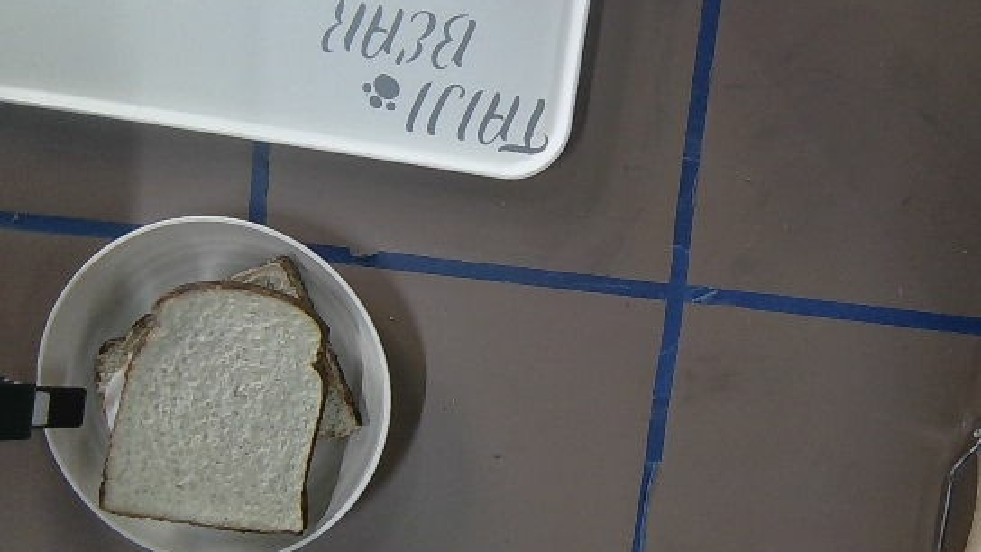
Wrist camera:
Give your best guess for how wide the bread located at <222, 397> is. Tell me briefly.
Somewhere near 0.101 m.
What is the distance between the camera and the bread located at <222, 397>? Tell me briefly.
Roughly 0.454 m from the viewpoint.
